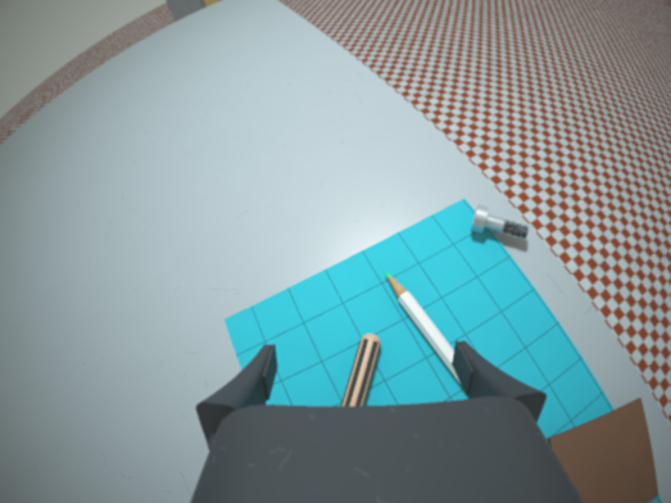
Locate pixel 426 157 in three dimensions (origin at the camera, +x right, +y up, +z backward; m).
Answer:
(0.087, 0.090, -0.322)

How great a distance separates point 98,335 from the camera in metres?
0.288

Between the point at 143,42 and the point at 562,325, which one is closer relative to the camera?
the point at 562,325

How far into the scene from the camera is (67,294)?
0.320 meters

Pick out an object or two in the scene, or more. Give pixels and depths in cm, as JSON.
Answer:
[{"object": "pencil", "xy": [424, 323], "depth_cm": 23.7}, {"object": "bolt", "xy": [497, 223], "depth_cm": 25.6}, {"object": "screwdriver", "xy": [362, 371], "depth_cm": 22.5}, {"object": "tile", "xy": [610, 462], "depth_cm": 16.3}]

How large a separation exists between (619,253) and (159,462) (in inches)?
52.09

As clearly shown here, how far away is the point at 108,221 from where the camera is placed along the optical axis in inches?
14.13

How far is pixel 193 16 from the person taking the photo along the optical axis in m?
0.646

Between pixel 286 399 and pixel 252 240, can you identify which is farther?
pixel 252 240

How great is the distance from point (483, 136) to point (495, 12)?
4.315ft

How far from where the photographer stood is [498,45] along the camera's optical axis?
1566 mm

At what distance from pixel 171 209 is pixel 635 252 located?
1.349 m

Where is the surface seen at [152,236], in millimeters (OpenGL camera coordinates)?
(-191, 14, -333)

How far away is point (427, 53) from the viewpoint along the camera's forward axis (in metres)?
1.589

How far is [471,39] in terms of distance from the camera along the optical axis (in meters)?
1.621

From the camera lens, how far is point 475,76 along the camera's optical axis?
1.448 m

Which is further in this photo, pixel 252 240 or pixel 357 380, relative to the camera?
pixel 252 240

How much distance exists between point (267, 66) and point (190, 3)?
196.7cm
